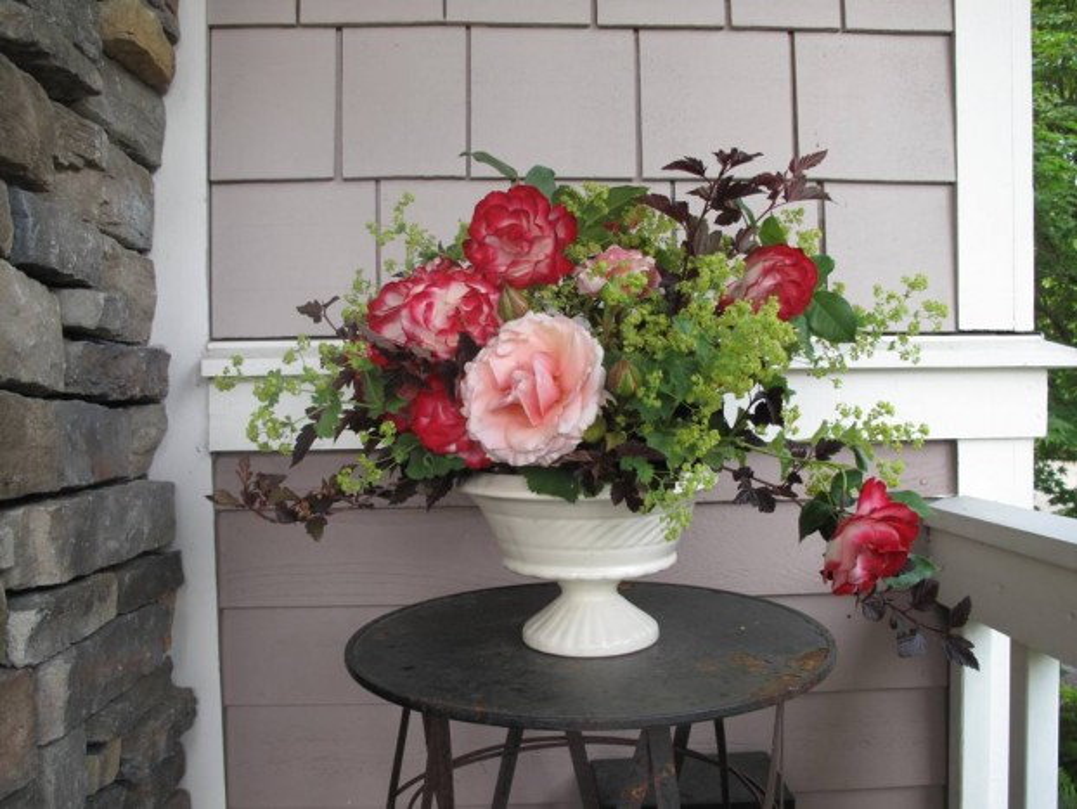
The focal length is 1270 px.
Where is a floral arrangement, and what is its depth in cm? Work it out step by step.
Location: (619, 373)
Endpoints: (239, 362), (920, 430)
Size in the image = sqrt((920 - 239)**2 + (430 - 362)**2) = 684 px
Actual size ~ 53.5 cm
Distance from the camera = focal length * actual size / size in the image = 1270 * 53.5 / 684 = 99.3 cm
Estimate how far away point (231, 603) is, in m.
1.39
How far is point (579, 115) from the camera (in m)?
1.40
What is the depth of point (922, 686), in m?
1.42
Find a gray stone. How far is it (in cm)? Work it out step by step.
Location: (96, 679)
Endpoints: (38, 719), (170, 612)
Size in the image = sqrt((170 - 38)**2 + (719 - 612)**2) = 170 px
Actual size ~ 15.9 cm
Distance from the camera = focal length * actual size / size in the image = 1270 * 15.9 / 170 = 118.8 cm
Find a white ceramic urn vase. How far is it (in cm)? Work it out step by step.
Location: (577, 563)
Endpoints: (490, 475), (653, 641)
Size in the image = sqrt((653 - 490)**2 + (641 - 475)**2) = 233 px
Actual size ~ 19.5 cm
Distance from the camera = focal length * actual size / size in the image = 1270 * 19.5 / 233 = 106.3 cm
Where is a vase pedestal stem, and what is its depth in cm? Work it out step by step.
Location: (589, 622)
Endpoints: (523, 626), (657, 622)
Size in the image = sqrt((657 - 523)**2 + (626 - 622)**2) = 134 px
Actual size ~ 11.6 cm
Distance from the camera = focal length * actual size / size in the image = 1270 * 11.6 / 134 = 109.9 cm
